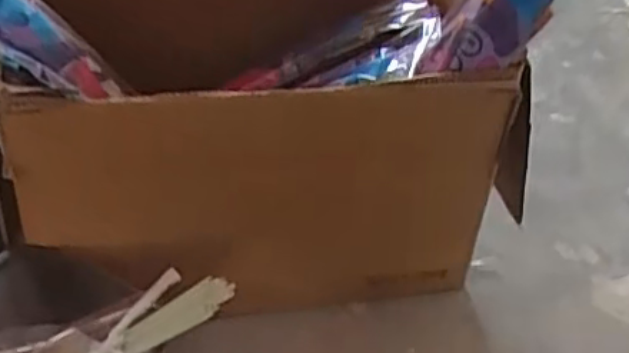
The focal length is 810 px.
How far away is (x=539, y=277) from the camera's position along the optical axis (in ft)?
4.14

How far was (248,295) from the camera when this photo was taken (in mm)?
1123

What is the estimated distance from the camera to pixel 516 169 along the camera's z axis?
1.09 metres

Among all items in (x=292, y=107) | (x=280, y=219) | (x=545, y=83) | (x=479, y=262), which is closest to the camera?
(x=292, y=107)

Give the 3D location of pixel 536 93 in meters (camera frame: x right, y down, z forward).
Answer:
(0.422, -0.157, 1.586)

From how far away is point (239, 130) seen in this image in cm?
92.2

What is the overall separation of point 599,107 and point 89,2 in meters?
0.93

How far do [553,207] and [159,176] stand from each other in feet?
2.20

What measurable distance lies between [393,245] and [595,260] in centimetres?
37.3

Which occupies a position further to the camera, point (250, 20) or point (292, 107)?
point (250, 20)

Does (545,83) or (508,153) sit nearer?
(508,153)

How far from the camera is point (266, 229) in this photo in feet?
3.33

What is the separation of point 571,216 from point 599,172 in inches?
3.41

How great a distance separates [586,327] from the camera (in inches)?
47.60

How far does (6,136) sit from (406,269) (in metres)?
0.56

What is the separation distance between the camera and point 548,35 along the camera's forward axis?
1633 millimetres

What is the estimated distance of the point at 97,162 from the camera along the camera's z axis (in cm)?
94.9

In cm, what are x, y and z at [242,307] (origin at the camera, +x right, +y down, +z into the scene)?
(-10.3, 18.8, 115.1)

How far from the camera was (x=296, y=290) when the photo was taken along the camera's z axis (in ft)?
3.68

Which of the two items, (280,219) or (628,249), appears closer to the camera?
(280,219)

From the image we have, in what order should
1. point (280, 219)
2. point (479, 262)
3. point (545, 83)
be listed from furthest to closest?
1. point (545, 83)
2. point (479, 262)
3. point (280, 219)

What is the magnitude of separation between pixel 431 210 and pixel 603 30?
0.79 meters

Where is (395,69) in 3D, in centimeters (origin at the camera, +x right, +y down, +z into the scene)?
(10.4, -13.8, 106.5)
